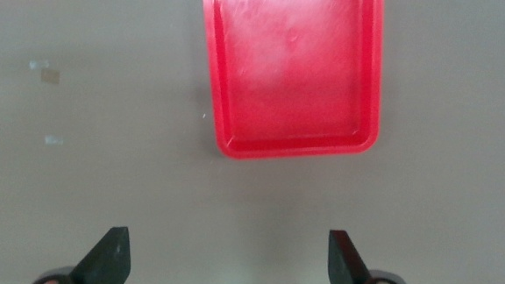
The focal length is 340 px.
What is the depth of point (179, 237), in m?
0.637
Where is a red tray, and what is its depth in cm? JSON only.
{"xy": [213, 59], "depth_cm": 51.7}
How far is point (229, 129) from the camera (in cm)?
56.8
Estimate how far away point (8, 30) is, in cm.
54.0
